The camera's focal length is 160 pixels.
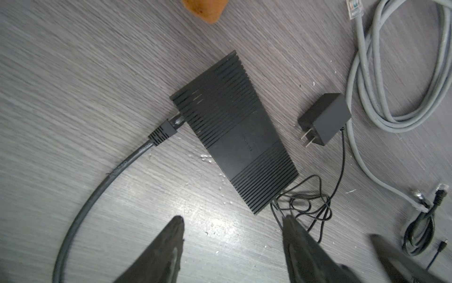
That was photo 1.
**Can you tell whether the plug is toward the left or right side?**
Right

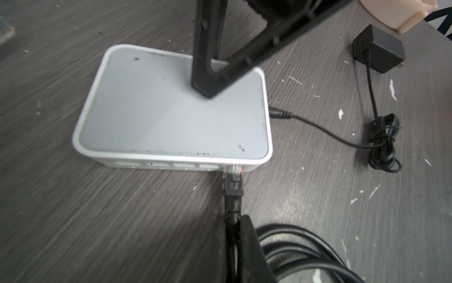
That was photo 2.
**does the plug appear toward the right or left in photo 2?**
Right

